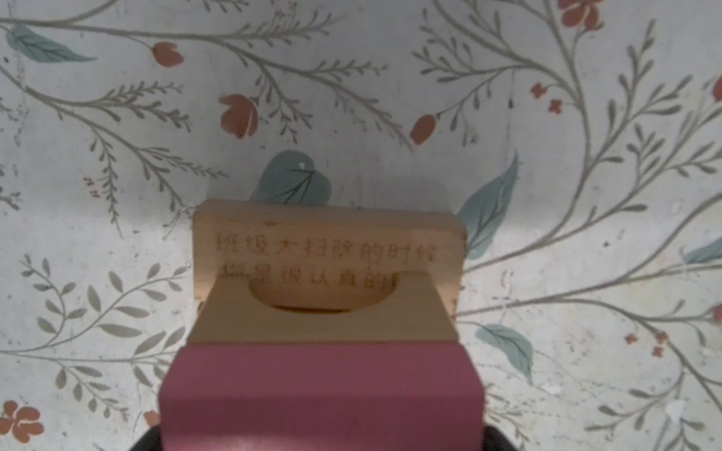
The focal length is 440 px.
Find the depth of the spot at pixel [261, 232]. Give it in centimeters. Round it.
12
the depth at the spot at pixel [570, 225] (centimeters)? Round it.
14
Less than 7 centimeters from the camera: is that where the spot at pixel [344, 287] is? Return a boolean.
False
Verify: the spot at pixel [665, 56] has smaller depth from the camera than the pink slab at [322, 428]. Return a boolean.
False
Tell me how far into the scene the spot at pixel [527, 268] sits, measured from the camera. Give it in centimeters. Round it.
14
